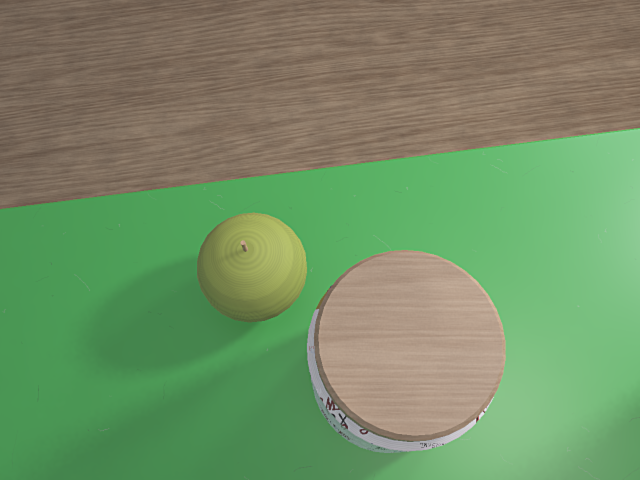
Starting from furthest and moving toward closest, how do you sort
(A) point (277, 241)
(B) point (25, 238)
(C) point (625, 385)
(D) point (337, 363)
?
(B) point (25, 238)
(C) point (625, 385)
(A) point (277, 241)
(D) point (337, 363)

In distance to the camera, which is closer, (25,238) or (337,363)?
(337,363)

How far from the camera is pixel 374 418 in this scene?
0.215 metres

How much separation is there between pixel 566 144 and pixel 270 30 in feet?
4.421

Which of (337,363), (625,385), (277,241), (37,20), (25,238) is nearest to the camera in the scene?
(337,363)

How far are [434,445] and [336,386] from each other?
0.165ft

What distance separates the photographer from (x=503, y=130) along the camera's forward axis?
1.445 metres

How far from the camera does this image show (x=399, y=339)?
227 mm

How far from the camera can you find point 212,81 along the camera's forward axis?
1.514 meters

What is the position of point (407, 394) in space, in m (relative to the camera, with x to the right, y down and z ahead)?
(0.035, 0.062, 0.219)

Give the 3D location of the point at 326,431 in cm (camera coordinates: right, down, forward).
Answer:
(0.4, 11.0, 31.4)

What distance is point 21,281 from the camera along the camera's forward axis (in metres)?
0.350

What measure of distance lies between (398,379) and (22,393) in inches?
9.23

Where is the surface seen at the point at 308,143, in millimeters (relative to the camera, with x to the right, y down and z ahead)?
(-30, -253, 1437)

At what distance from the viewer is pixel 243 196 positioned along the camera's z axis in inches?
14.59

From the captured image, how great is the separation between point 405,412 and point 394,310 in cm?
4.1

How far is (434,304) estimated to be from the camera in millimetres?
232

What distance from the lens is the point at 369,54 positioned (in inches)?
60.73

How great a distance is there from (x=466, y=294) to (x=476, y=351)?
0.080 ft

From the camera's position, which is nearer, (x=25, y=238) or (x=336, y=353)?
(x=336, y=353)

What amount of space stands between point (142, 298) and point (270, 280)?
101 mm

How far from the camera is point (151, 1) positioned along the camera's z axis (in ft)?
5.328
